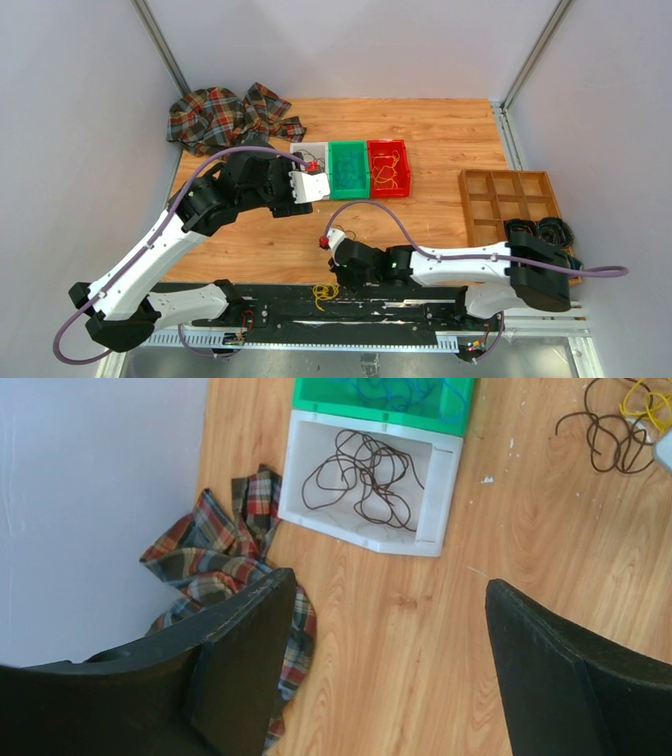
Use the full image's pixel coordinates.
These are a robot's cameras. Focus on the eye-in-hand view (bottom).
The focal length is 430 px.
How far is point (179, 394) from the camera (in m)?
0.63
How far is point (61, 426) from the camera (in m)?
0.52
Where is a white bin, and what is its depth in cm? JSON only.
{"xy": [441, 498], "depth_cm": 42.0}
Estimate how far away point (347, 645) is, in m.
0.54
